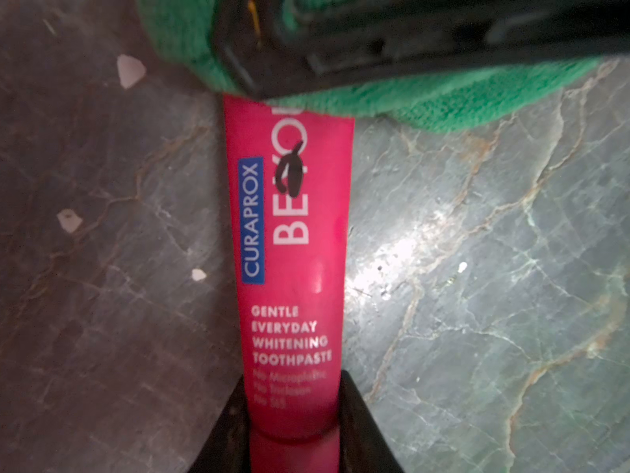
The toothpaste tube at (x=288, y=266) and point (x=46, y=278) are 8 cm apart.
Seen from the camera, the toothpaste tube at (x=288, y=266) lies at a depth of 7 cm.
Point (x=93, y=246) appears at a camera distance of 8 cm.
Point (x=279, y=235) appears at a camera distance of 7 cm.
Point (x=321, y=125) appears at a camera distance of 7 cm.
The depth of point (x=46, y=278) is 8 cm.
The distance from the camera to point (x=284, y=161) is 7 cm.
